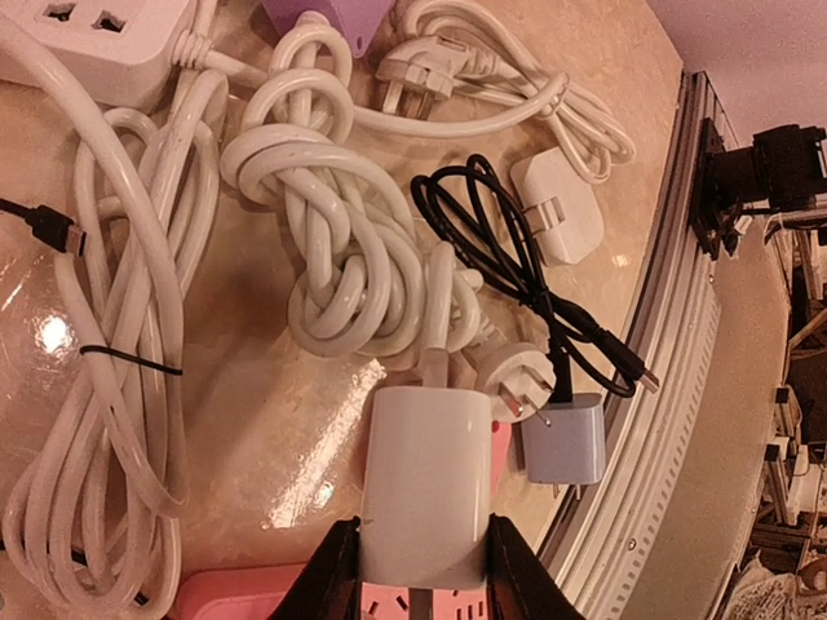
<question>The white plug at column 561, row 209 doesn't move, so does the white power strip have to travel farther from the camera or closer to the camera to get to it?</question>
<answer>farther</answer>
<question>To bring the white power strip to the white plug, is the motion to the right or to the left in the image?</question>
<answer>right</answer>
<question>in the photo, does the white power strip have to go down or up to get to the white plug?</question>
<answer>down</answer>
